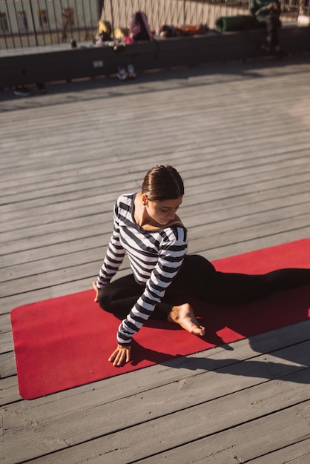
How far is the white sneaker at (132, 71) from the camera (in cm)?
779.7
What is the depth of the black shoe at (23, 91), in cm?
716.8
